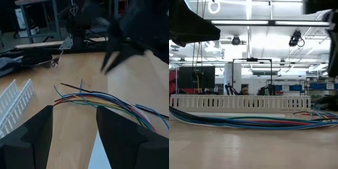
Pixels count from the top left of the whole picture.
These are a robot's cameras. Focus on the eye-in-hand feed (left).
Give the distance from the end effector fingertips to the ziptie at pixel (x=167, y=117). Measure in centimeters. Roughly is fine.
It's 25 cm.
